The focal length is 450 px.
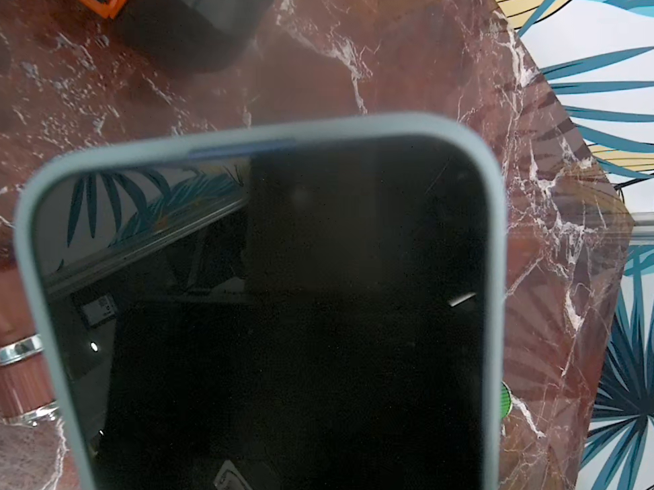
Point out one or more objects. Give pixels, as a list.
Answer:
- phone (265,360)

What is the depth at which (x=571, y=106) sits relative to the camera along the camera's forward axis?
60.4cm

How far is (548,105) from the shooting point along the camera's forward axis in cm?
55.4

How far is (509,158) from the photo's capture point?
1.643 feet

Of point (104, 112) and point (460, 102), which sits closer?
point (104, 112)

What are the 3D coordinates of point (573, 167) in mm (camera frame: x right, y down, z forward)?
(305, -88, 597)

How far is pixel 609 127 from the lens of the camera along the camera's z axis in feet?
2.027

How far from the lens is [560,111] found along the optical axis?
1.877 ft

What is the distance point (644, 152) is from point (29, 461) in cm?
74.3

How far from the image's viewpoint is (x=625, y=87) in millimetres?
556

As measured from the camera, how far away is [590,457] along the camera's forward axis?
0.699m

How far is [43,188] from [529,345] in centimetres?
56.4

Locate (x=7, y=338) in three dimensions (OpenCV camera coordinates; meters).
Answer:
(-0.142, 0.039, 0.187)

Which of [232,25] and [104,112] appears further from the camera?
[104,112]

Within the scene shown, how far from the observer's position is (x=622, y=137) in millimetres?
627

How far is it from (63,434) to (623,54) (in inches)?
23.98

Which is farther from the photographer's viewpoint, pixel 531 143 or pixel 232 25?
pixel 531 143

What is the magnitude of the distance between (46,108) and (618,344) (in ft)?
2.682
